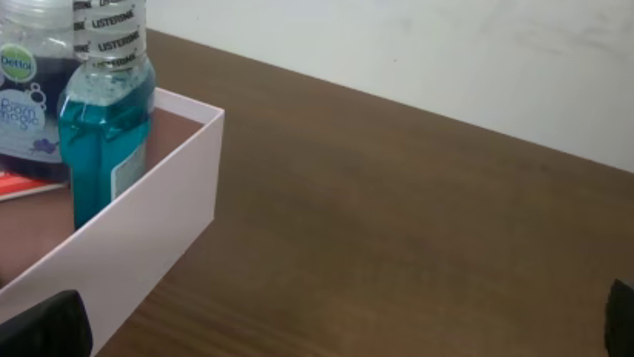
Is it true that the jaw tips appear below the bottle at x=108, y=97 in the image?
yes

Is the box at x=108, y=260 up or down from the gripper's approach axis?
down

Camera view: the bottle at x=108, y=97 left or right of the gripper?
left

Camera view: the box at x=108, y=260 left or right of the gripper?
left

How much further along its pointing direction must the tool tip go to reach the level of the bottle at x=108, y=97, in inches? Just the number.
5.7

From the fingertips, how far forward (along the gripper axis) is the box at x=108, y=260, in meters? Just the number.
0.121

